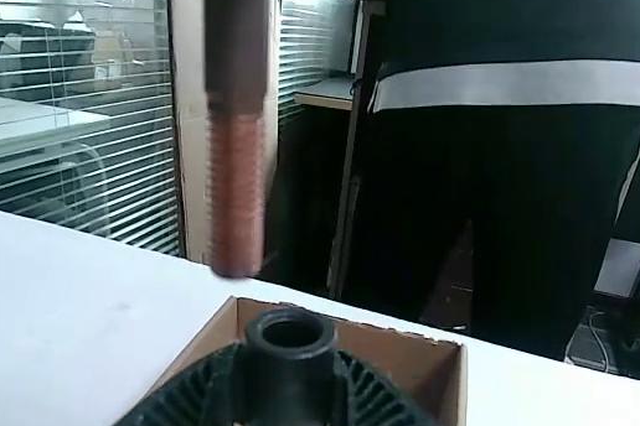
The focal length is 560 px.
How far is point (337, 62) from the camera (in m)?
1.884
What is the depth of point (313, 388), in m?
0.122
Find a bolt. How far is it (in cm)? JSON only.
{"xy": [233, 131], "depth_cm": 9.4}
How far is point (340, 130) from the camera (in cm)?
175.7
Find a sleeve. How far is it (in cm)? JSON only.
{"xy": [289, 416], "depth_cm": 12.4}
